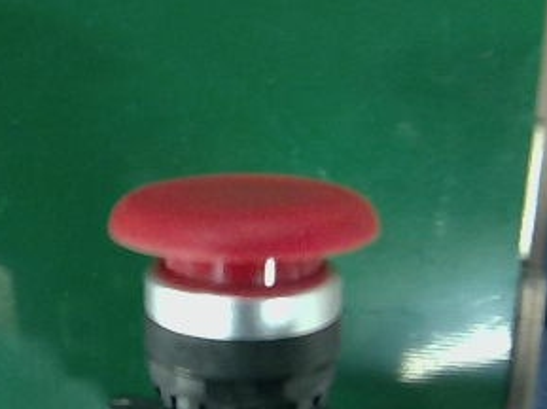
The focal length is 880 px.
- What's the span of the red-capped button at [228, 233] along its longest direction?
Options: 4 cm | 8 cm
- 4 cm
- What's the camera's distance to the red-capped button at [228, 233]?
Options: 26 cm | 7 cm | 52 cm | 13 cm
- 13 cm
